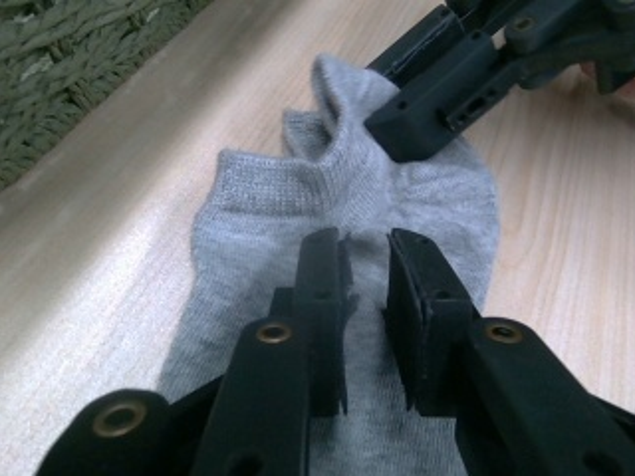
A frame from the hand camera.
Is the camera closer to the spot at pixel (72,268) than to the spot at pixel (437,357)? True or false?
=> false
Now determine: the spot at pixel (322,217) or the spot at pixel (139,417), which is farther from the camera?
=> the spot at pixel (322,217)
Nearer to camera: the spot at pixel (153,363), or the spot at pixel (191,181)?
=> the spot at pixel (153,363)
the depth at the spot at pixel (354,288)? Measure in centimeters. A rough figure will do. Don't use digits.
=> ten centimetres
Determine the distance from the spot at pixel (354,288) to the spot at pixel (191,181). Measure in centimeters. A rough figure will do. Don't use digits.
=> five centimetres
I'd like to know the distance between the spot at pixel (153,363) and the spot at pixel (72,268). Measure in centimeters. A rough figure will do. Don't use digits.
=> three centimetres
